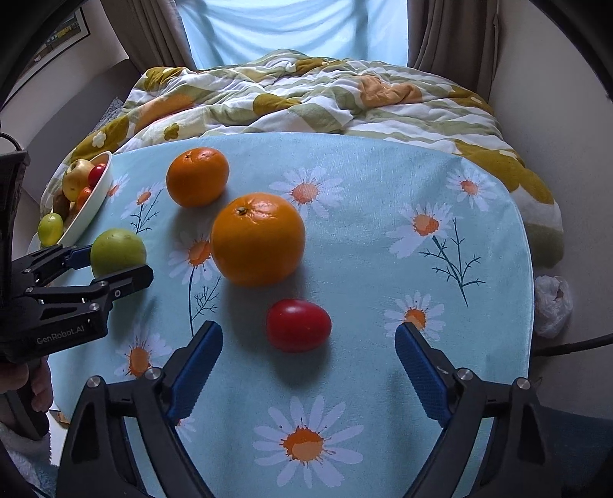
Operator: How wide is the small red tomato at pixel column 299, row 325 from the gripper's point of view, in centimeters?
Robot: 3.5
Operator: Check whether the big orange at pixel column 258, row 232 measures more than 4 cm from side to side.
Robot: Yes.
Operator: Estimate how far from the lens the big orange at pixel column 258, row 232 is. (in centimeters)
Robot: 11.7
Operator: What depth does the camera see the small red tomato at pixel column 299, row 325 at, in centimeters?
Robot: 11.7
